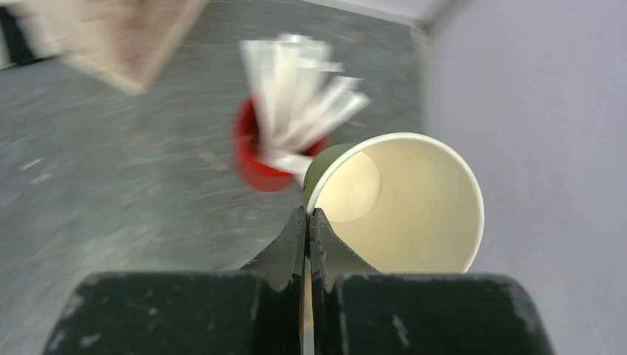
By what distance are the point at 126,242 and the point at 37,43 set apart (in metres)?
0.314

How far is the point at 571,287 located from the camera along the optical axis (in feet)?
1.161

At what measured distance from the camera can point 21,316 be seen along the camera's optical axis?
40.1 cm

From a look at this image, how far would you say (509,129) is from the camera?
0.456 meters

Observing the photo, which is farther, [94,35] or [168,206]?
[168,206]

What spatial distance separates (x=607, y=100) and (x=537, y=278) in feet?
0.713

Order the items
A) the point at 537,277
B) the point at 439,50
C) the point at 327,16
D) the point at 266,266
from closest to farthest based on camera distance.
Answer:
the point at 266,266
the point at 537,277
the point at 327,16
the point at 439,50

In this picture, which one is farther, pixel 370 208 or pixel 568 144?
pixel 568 144

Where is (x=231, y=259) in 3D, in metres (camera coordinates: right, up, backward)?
(-0.119, -0.121, -0.473)

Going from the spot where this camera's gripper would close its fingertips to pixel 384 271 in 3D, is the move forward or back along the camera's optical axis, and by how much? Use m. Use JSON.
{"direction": "forward", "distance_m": 0.035}

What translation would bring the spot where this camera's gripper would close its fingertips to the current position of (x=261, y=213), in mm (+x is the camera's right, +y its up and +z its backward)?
(-77, -37, -347)

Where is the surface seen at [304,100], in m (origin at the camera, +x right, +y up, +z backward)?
(-0.009, 0.091, -0.377)

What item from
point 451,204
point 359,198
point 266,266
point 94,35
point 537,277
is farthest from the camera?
point 537,277

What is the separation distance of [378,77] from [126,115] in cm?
43.2

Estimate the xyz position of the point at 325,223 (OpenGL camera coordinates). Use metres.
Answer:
(0.005, -0.017, -0.121)

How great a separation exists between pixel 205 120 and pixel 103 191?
0.176m

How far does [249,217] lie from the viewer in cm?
49.1

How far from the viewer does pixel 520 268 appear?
0.419 m

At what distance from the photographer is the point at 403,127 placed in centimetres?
59.0

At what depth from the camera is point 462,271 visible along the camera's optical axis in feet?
0.509

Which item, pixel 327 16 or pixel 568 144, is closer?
pixel 568 144

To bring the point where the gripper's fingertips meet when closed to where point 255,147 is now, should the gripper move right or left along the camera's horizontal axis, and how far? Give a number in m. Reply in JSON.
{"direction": "left", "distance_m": 0.068}

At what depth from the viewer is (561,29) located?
39.3 cm

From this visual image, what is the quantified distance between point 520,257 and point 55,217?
0.626 meters

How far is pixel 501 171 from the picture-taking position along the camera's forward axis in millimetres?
463

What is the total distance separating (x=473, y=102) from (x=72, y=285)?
2.152 ft

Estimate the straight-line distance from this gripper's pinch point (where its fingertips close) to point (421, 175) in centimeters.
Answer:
7.2
